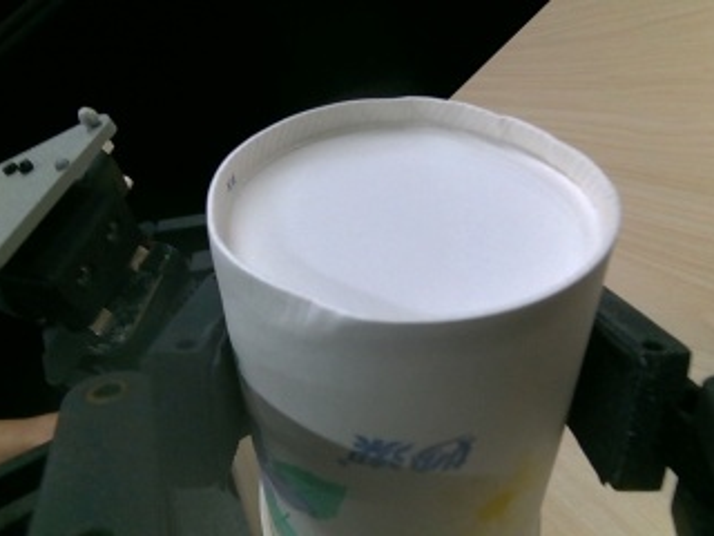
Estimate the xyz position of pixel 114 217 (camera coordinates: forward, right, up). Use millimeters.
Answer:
(166, -84, 17)

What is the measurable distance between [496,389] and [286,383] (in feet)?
0.087

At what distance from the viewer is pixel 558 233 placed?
0.068m

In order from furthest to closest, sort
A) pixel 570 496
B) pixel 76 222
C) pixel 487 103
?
pixel 487 103 > pixel 570 496 > pixel 76 222

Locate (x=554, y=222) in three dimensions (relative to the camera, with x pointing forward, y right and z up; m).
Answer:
(0.070, 0.028, 0.007)

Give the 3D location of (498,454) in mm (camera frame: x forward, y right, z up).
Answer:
(67, 20, -26)

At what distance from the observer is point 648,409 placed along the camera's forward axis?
0.071 meters

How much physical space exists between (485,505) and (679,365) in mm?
35

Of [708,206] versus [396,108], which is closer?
[396,108]

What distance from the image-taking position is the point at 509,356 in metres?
0.058

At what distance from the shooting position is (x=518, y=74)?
1.602 feet

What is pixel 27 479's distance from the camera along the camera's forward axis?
63 mm

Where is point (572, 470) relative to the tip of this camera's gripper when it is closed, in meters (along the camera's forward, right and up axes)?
(0.103, 0.088, -0.081)

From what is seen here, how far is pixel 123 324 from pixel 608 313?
5.93 inches

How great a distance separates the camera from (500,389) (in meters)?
0.060

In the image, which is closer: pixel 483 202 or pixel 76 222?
pixel 483 202

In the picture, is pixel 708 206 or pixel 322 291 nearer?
pixel 322 291

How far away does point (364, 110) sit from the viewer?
0.296 ft

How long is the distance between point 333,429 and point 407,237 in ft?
0.092

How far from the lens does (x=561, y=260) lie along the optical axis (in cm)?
6.4

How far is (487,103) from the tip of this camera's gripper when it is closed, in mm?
432

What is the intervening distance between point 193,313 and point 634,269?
0.257 metres

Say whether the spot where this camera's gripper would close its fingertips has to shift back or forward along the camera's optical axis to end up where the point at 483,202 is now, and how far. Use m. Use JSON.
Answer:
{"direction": "back", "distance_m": 0.039}

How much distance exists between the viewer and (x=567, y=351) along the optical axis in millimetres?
65

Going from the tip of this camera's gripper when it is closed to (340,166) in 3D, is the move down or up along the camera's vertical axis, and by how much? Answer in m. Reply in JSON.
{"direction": "up", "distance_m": 0.026}

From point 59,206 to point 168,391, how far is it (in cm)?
11.5

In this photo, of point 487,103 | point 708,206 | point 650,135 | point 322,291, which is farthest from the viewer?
point 487,103
